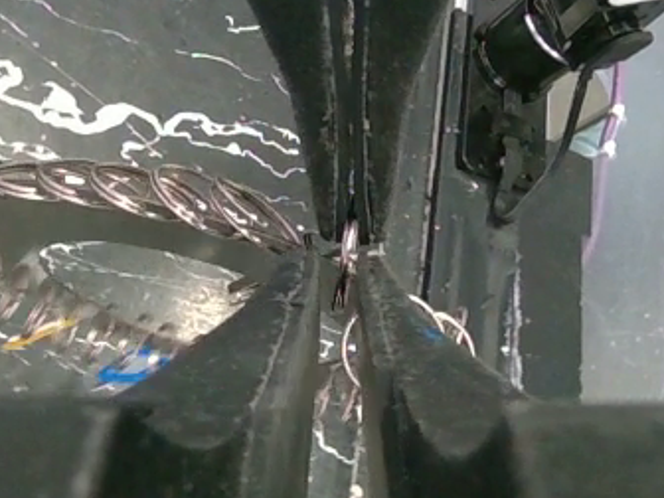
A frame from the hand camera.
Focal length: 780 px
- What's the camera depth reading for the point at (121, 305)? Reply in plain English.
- 15.7 inches or so.
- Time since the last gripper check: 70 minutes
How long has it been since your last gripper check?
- 70 minutes
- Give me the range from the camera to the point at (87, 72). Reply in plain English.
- Close to 16.6 inches.
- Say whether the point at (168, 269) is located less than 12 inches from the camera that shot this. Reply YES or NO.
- NO
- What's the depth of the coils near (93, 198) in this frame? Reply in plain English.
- Estimated at 16.0 inches.
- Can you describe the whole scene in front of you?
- Dark gripper jaws come together near the middle of the view, with a thin piece of shiny wire between their tips. To the left, overlapping loops of metal wire run across a dark, glossy surface with white streaks, with yellow and blue marks lower down. A black device with a cable is at the upper right, beside a pale grey area.
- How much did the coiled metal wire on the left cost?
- I can't tell its price from a photo.
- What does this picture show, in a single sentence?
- It shows dark gripper jaws meeting around some thin shiny wire, with coiled metal loops to the left and a black device at the upper right.
